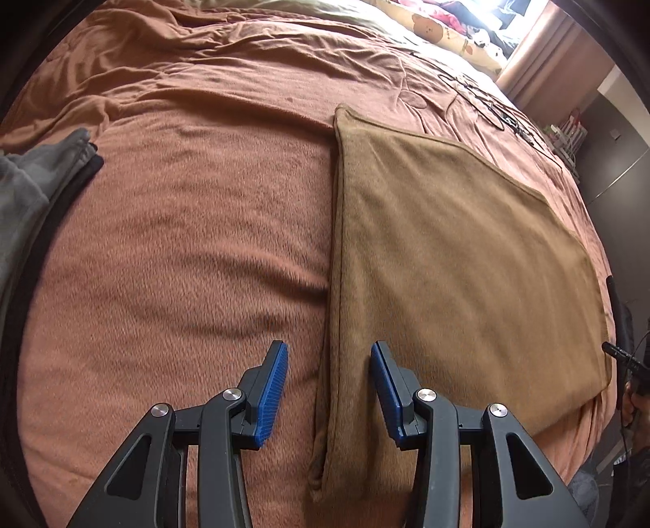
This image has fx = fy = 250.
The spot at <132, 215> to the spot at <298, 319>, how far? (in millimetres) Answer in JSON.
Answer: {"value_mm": 132}
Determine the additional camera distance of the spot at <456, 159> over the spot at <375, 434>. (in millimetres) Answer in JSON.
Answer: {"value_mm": 133}
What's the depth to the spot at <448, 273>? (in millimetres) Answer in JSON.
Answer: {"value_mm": 163}
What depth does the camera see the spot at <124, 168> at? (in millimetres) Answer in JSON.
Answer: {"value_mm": 138}
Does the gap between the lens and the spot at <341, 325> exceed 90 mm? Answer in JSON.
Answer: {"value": true}
